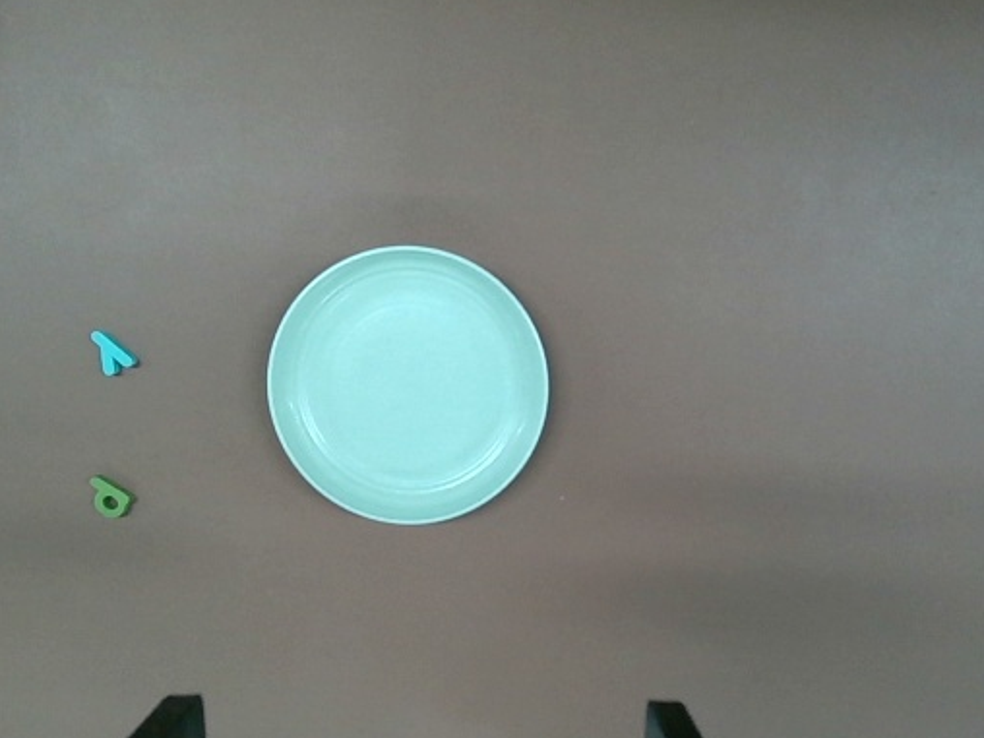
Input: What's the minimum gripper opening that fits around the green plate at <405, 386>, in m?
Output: 0.201
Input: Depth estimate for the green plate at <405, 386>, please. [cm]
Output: 55.0
